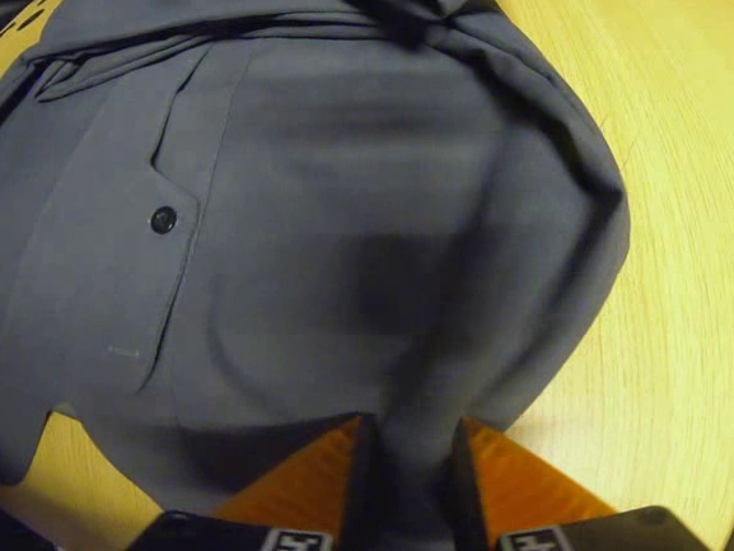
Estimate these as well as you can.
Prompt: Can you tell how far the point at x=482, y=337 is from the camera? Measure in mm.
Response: 139 millimeters

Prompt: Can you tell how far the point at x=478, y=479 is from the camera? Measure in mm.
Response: 97 millimeters

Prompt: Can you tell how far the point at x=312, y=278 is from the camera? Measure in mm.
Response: 157 millimeters

